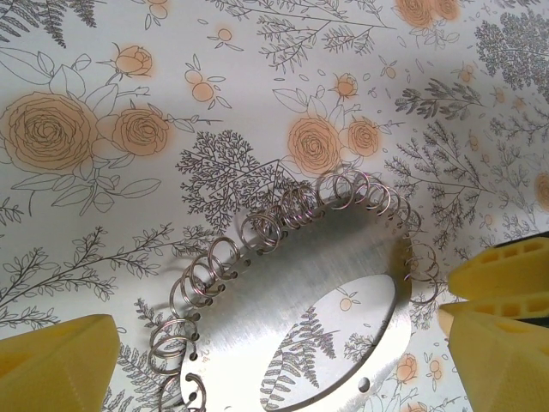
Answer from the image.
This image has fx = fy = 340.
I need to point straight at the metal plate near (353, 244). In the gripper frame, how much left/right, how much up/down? Right: 4.8 cm, down: 4.6 cm.
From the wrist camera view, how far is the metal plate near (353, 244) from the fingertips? 13.5 cm.
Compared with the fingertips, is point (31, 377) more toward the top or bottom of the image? Bottom.
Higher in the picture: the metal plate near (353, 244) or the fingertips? The metal plate near (353, 244).
